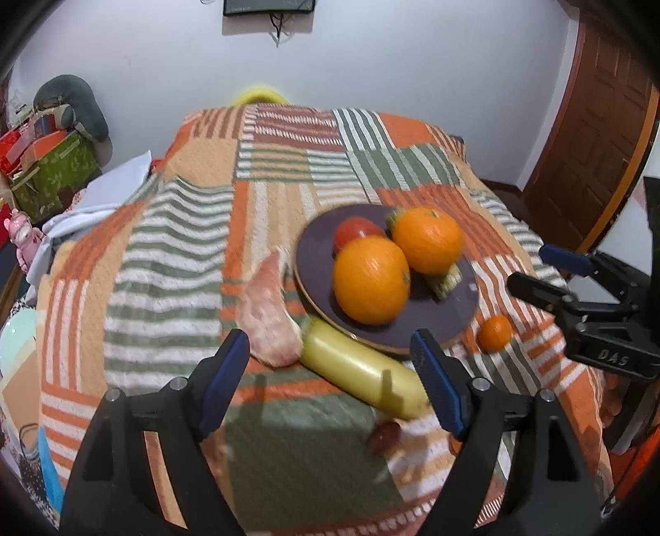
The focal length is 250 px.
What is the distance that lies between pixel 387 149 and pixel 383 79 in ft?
3.04

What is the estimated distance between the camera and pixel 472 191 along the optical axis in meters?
0.43

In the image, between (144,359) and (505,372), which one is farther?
(505,372)

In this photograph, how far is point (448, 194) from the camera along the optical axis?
39.7 cm

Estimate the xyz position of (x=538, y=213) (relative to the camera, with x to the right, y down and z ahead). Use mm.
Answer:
(1699, -430, 1535)

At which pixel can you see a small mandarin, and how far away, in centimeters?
[494, 332], 19.7 centimeters

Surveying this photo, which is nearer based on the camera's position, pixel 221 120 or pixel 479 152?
pixel 221 120

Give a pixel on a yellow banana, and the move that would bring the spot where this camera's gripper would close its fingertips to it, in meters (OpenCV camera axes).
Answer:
(359, 367), offset (0.020, 0.035, 0.033)

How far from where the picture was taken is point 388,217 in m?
0.28

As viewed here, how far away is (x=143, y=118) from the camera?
0.87m

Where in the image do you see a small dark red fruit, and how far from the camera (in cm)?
(385, 436), 14.2 cm

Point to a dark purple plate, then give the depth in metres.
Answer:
(450, 318), 0.217 metres

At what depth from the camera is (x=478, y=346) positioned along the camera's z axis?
21.2 centimetres

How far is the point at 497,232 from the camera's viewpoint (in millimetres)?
333

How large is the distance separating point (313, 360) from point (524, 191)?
7.728 feet

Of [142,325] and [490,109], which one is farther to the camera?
[490,109]

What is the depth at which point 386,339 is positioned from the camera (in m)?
0.19

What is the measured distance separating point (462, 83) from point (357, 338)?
63.06 inches

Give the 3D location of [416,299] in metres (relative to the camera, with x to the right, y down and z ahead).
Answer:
(0.082, 0.032, 0.234)

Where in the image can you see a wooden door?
(598, 124)

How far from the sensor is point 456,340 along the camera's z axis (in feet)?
0.62

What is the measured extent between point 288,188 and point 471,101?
1.51m
